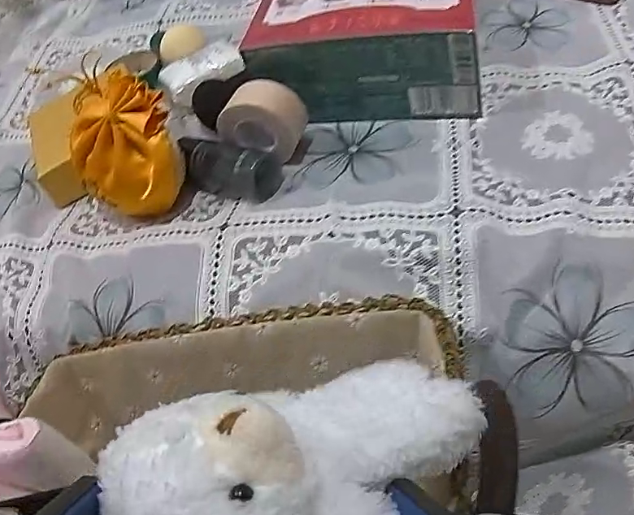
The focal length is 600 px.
**If I'm looking through this camera, how far away is the point at (x=246, y=473)?**
4.3 inches.

**If I'm looking through this camera, how far away is the point at (x=258, y=227)?**
12.5 inches.

**If I'm looking through this camera, how far away is the point at (x=7, y=116)?**
18.6 inches.

**If I'm looking through this camera, how far away is the point at (x=70, y=71)?**
19.8 inches.

**If I'm looking through this camera, how far away is the point at (x=55, y=386)?**
12.1 inches.

**If I'm looking through this camera, how far away is the point at (x=514, y=0)?**
16.5 inches.

**Range to the point at (x=437, y=76)?**
13.0 inches.

**Please estimate how far the point at (x=258, y=227) lies from the point at (x=514, y=0).**
10.9 inches.

